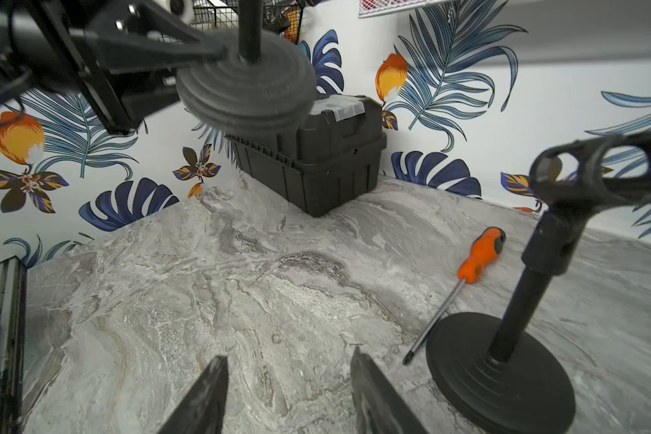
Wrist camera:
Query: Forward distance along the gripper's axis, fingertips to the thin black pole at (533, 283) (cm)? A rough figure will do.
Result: 9 centimeters
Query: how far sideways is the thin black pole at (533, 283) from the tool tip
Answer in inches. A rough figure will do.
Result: Right 7 inches
